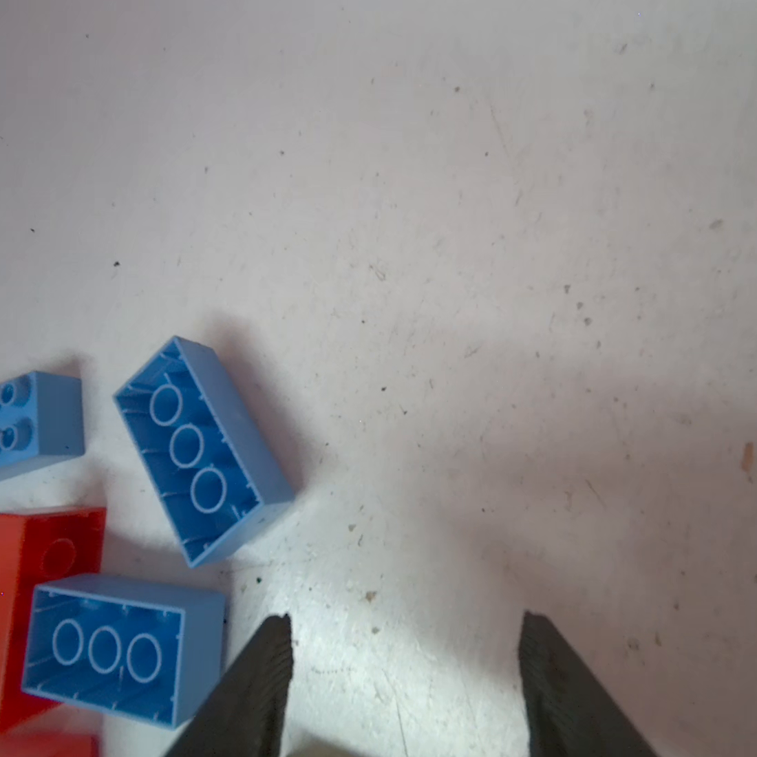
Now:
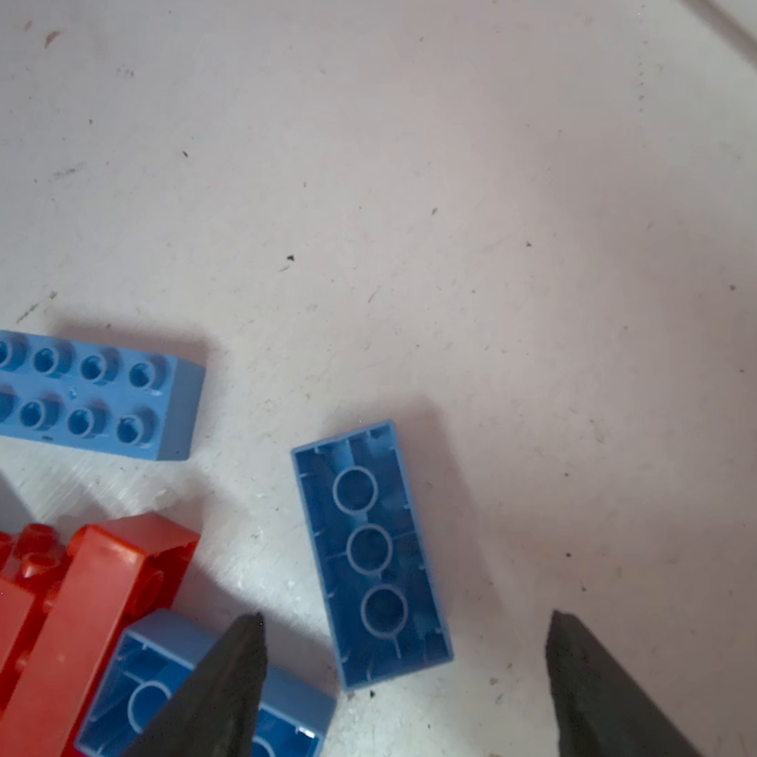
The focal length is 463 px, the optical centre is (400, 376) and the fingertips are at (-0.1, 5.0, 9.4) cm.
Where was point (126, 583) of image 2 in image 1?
[16, 543]
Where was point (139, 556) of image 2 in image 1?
[20, 520]
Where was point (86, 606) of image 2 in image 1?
out of view
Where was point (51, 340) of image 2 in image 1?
out of view
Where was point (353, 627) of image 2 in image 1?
[188, 513]
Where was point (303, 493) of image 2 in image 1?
[128, 424]
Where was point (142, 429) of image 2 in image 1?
[17, 433]
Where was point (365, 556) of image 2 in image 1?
[185, 452]
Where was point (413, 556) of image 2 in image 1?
[218, 435]
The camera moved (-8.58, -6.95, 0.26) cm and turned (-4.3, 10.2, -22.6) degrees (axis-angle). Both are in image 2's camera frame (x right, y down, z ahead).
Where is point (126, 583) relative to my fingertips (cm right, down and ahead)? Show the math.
Same point in image 1: (16, 543)
Lens distortion: small
Without the rotation = (16, 543) rotated by (4.3, -10.2, 22.6) degrees = (-179, 328)
Shift in x = -179 − 126 = -305 px
Pixels from centre = -179 − 400 = -579 px
Depth = (focal length × move right − pixels from centre × move ahead) ÷ shift = (463 × (-8.58) − (-579) × 0.26) ÷ (-305) = (-3972.54 − (-150.54)) ÷ (-305) = -3822 ÷ (-305) = 12.5 cm
Right of the camera ≈ -7.4 cm
Down from the camera ≈ 5.2 cm
Offset = (right, down, depth) − fingertips = (-7.4, 5.2, 12.5) − (-0.1, 5.0, 9.4) = (-7.3, 0.2, 3.1) cm
Would the fingertips close on that exact spot? no
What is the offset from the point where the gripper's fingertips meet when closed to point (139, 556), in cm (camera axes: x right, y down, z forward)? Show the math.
Same point in image 1: (20, 520)
Lens distortion: small
Without the rotation = (20, 520) rotated by (4.3, -10.2, 22.6) degrees = (-164, 305)
Shift in x = -164 − 139 = -303 px
Pixels from centre = -164 − 400 = -564 px
Depth = (focal length × move right − pixels from centre × move ahead) ÷ shift = (463 × (-8.58) − (-564) × 0.26) ÷ (-303) = (-3972.54 − (-146.64)) ÷ (-303) = -3825.9 ÷ (-303) = 12.6 cm
Right of the camera ≈ -7.1 cm
Down from the camera ≈ 4.6 cm
Offset = (right, down, depth) − fingertips = (-7.1, 4.6, 12.6) − (-0.1, 5.0, 9.4) = (-7.0, -0.4, 3.2) cm
Would the fingertips close on that exact spot? no
